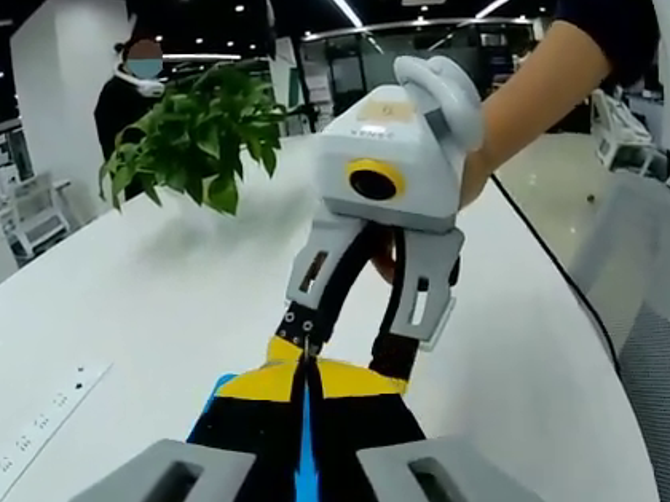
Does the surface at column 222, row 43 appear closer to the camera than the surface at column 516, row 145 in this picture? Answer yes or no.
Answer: No
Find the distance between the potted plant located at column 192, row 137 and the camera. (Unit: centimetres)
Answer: 51.1
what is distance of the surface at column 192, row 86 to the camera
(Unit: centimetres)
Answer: 57.5
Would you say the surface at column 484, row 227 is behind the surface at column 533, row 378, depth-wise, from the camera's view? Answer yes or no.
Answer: Yes
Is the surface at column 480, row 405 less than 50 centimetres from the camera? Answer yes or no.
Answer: Yes
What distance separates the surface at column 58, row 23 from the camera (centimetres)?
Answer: 176.0
